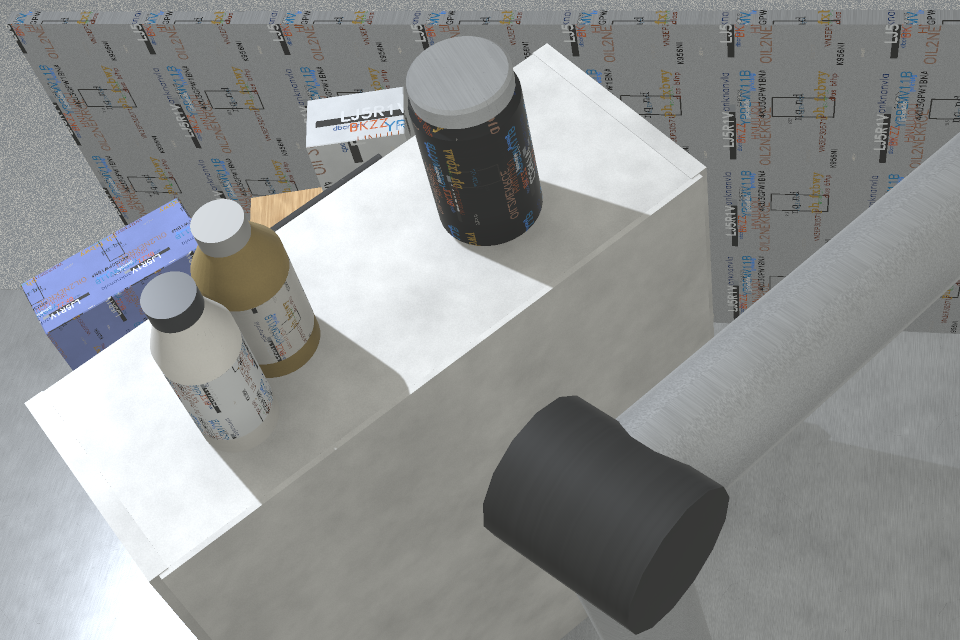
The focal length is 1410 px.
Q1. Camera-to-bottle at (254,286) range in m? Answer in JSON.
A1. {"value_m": 0.771}

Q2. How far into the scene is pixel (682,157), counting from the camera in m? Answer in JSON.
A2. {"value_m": 0.882}

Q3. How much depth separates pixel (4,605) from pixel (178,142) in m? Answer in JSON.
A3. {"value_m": 0.438}

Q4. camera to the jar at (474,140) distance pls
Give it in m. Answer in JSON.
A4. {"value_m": 0.782}

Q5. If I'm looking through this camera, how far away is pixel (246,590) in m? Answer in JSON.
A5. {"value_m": 0.835}

